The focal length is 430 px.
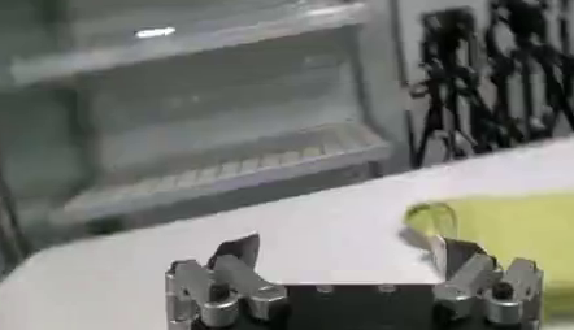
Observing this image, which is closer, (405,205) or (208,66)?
(405,205)

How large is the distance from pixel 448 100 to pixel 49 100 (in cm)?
116.5

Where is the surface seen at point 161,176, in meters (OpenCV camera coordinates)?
(-0.357, 0.030, 1.268)

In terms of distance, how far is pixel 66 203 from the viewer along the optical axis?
1.202 metres

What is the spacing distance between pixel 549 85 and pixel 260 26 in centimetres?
99.0

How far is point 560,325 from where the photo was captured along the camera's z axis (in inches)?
12.35

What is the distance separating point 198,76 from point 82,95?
366 millimetres

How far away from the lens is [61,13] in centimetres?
138.3

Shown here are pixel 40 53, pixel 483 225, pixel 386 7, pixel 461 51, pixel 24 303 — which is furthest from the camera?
pixel 40 53

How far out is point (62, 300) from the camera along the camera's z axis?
1.711 feet

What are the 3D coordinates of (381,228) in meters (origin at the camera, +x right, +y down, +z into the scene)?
(0.120, 0.079, 0.538)

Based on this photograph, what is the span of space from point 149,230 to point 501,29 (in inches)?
50.45

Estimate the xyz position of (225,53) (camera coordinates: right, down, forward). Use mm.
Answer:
(-202, -369, 1422)

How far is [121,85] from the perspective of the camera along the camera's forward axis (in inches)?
55.96

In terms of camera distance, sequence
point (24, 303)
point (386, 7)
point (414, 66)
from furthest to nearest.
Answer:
1. point (414, 66)
2. point (386, 7)
3. point (24, 303)

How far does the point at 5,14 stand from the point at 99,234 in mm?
688

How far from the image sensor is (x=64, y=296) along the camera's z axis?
20.92 inches

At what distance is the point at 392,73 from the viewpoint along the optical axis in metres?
1.026

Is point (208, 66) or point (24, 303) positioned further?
point (208, 66)

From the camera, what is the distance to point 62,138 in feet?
4.356

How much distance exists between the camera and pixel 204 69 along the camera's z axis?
4.688ft

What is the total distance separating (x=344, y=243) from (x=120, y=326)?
253 mm

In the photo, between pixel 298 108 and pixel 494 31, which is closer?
pixel 494 31
